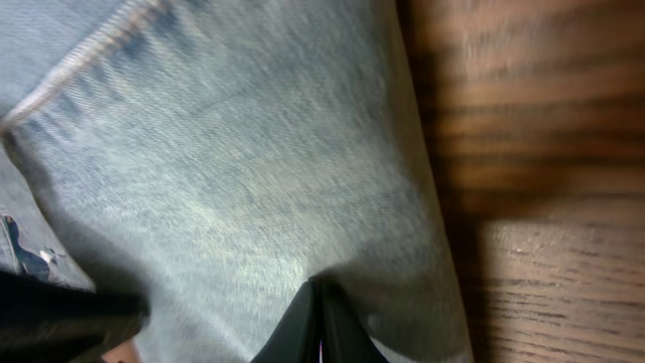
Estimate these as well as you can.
Please give distance of the surface at (x=305, y=65) from the surface at (x=220, y=164).
[a] 5.0 cm
[b] 3.0 cm
[c] 1.8 cm
[d] 8.3 cm
a

What's the extra depth of the surface at (x=141, y=257) beyond the surface at (x=305, y=65)?
[a] 14.8 cm
[b] 8.1 cm
b

how far away is the surface at (x=340, y=151) from the camera in this shot
[a] 9.5 cm
[b] 5.7 cm
a

Tell me the distance between the camera and the surface at (x=242, y=279).
[a] 13.7 cm
[b] 5.2 cm
[c] 8.4 cm
[d] 3.2 cm
a

Is the separation between the surface at (x=347, y=317) and the camera under 3 cm?
[a] No
[b] Yes
a

